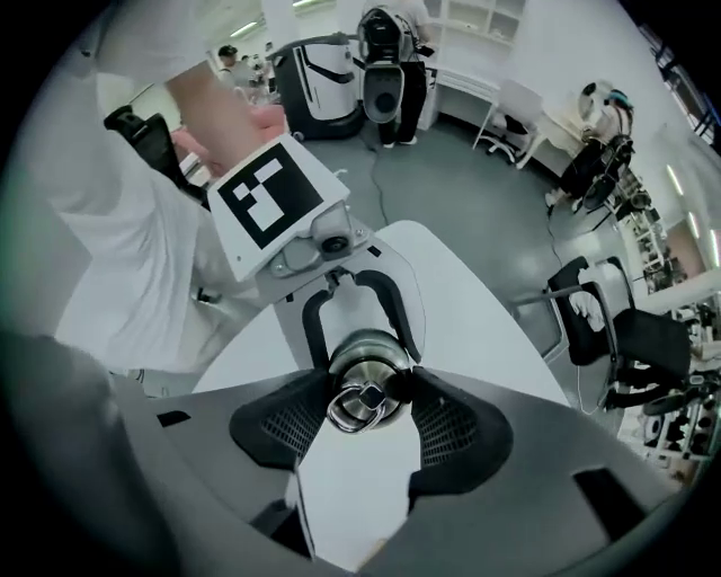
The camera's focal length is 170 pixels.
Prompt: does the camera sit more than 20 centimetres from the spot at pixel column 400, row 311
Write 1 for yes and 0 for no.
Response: 0

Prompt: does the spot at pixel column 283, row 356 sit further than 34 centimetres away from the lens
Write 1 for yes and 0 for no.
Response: 0

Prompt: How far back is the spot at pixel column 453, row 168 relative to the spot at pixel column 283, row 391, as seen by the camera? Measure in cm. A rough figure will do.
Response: ~131 centimetres

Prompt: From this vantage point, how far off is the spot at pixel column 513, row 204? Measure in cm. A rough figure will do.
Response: ~125 centimetres

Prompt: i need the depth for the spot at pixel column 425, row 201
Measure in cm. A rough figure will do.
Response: ~124 centimetres

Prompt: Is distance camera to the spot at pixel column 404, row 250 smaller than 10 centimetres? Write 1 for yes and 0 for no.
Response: 0

